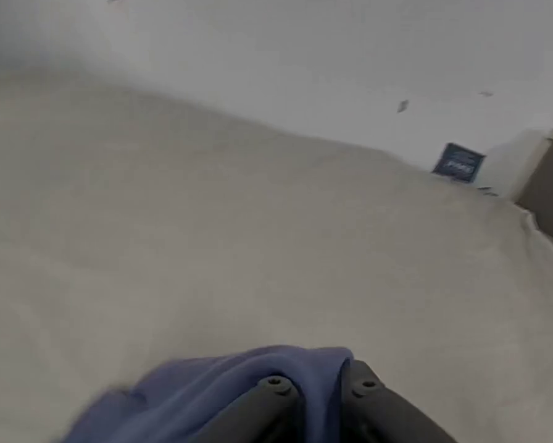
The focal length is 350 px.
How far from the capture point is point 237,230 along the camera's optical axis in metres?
0.594

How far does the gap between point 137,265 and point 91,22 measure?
89.8 cm

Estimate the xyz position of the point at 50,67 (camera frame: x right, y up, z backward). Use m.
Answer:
(-0.792, 0.508, -0.972)

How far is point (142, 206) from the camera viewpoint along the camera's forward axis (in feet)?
1.882

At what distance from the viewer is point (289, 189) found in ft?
2.482

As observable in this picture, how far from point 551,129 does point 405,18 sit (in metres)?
0.753

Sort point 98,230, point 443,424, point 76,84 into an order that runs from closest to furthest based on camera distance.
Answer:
1. point 443,424
2. point 98,230
3. point 76,84

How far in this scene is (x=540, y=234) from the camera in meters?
0.881

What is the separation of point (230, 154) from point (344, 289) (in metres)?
0.442

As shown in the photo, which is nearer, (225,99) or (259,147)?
(259,147)

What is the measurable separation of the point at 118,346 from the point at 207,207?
1.004 feet

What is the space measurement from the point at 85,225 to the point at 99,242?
45 millimetres

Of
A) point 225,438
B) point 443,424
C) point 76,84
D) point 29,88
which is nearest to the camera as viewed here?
point 225,438

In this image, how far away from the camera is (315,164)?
0.905m

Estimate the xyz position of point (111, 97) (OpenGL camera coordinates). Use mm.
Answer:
(-490, 352, -915)

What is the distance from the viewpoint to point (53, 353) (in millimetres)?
332

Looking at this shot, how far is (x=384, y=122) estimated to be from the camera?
107.6 centimetres

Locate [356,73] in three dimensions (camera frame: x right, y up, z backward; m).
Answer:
(0.237, 0.455, -0.991)

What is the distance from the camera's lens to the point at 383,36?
91.8 centimetres

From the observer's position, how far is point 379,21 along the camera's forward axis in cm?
89.2

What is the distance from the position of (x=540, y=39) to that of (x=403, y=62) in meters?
0.537

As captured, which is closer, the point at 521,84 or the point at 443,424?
the point at 443,424
